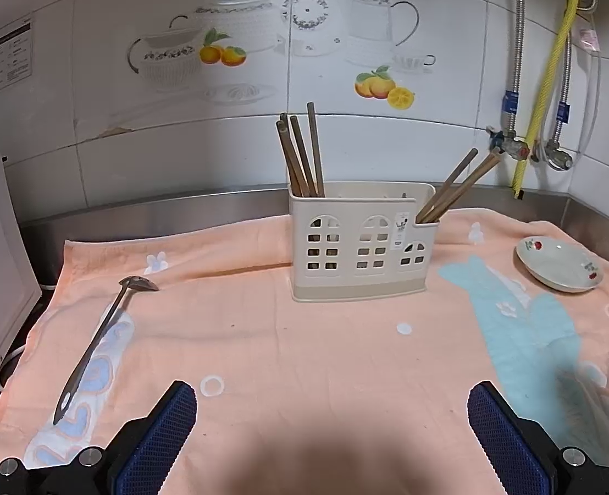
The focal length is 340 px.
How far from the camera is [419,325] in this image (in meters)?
0.40

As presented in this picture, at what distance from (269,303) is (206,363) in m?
0.13

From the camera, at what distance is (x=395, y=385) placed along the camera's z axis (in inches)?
12.38

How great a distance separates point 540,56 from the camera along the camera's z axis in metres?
0.46

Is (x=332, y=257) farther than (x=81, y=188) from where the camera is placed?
No

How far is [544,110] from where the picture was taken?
49.1 cm

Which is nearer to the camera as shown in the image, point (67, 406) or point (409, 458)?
point (409, 458)

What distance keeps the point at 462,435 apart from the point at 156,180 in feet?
1.70

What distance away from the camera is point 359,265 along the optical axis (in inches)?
16.76

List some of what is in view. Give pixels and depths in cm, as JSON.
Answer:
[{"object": "ladle", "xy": [84, 362], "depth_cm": 31.3}, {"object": "caddy", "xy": [362, 247], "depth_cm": 41.4}]

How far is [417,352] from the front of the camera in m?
0.36

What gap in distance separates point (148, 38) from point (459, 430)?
0.61 metres

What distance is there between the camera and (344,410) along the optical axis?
0.945ft

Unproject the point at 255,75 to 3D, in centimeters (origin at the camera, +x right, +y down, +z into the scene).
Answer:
(-7.3, -24.8, 44.0)

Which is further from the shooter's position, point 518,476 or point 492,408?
point 492,408

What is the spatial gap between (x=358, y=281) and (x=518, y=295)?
27.0 centimetres

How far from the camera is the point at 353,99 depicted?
480mm

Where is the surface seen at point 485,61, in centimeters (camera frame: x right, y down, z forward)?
(30.5, -34.0, 46.8)
